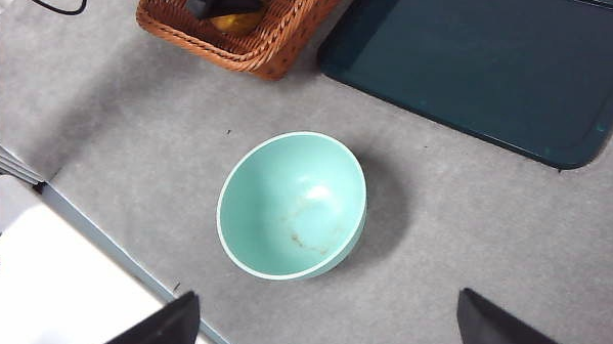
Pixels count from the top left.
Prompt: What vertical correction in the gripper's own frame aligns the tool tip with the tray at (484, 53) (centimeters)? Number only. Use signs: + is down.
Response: -4.0

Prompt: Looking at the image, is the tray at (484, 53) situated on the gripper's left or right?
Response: right

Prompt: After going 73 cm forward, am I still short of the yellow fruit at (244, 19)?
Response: No.

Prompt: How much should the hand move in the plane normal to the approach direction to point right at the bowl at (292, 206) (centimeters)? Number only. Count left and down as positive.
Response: [3.3, 8.6]

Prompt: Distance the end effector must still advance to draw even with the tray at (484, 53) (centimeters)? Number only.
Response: 31.9

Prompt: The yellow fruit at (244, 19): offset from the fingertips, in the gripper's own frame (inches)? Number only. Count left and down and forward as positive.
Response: [3.4, -2.6, 16.0]

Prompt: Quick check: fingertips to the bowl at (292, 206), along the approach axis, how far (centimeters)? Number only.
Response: 27.3

